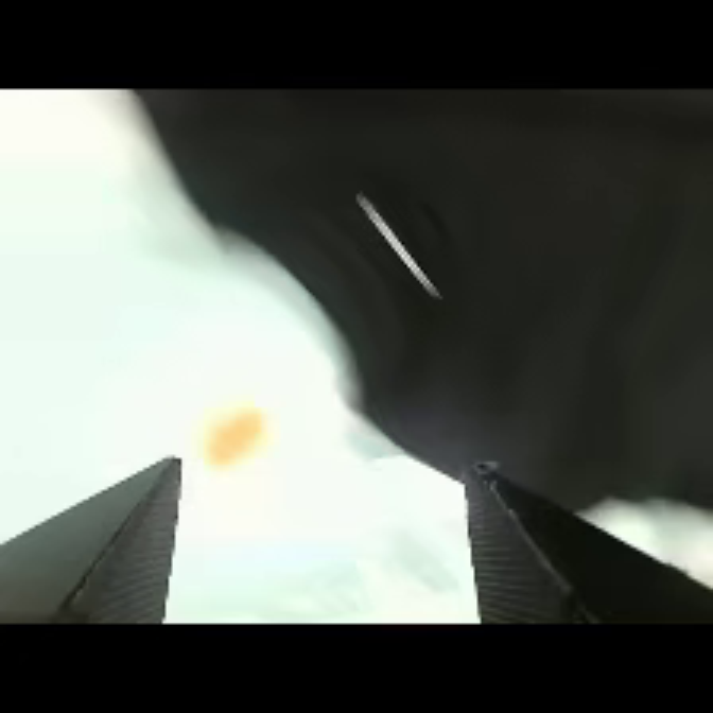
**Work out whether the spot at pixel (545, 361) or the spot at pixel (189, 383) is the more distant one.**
It's the spot at pixel (545, 361).

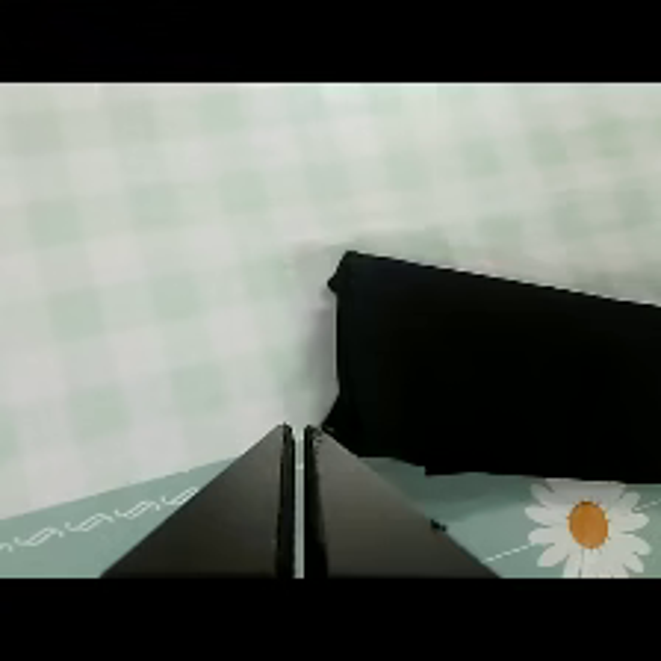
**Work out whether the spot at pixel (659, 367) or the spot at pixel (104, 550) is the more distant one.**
It's the spot at pixel (659, 367).

